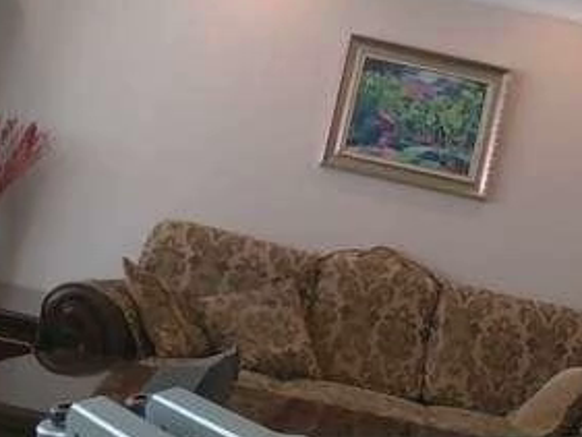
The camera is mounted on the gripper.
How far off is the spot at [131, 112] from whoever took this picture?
3.95 m

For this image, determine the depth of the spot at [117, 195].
3.93 m

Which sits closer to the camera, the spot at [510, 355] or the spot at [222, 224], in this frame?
The spot at [510, 355]

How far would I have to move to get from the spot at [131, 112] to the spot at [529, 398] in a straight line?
2.23 m

